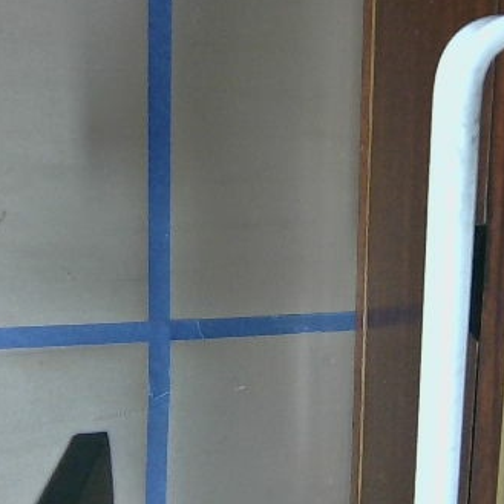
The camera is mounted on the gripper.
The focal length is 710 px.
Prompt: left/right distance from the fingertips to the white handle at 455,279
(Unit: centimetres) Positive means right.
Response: +3.5

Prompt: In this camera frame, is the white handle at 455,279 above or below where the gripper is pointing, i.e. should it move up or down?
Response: up

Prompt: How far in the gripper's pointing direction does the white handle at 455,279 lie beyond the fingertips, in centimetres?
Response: 2.2

